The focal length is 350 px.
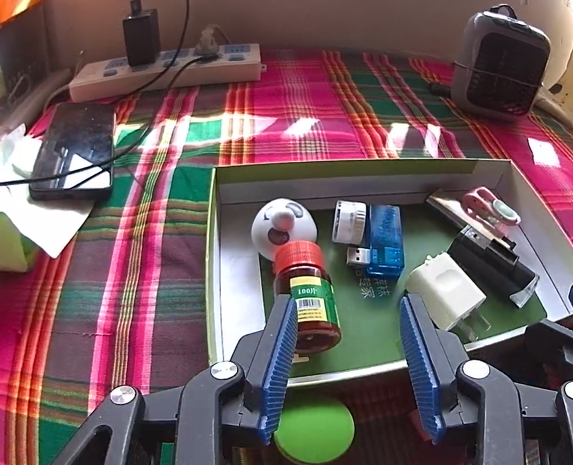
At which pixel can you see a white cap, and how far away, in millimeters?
[350, 221], 211 millimeters

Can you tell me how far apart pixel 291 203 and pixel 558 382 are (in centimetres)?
21.4

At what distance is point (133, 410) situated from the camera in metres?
0.069

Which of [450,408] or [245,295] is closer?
[450,408]

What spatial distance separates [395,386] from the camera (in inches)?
6.45

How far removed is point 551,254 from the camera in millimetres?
205

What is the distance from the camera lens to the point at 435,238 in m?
0.232

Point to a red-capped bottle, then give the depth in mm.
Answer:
[306, 291], 168 mm

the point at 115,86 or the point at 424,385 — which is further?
the point at 115,86

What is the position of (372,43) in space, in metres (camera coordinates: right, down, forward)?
(0.126, -0.298, 0.474)

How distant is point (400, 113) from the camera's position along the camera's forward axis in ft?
1.170

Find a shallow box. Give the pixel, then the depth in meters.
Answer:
(229, 260), 0.218 meters

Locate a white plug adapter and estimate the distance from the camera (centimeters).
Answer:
[445,289], 18.0 centimeters

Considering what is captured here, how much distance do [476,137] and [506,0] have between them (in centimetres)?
32.1

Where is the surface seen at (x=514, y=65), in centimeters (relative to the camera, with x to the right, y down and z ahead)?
(26.0, -19.7, 30.4)

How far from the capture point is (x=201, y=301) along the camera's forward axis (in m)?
0.200

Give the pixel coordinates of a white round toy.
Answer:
(283, 226)

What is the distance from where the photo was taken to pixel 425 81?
16.90 inches

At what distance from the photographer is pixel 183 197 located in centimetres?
25.2

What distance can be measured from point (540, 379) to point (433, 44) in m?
0.518

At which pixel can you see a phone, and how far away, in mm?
(77,153), 262 mm

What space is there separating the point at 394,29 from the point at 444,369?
1.747 ft

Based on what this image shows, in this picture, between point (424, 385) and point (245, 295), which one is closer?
point (424, 385)
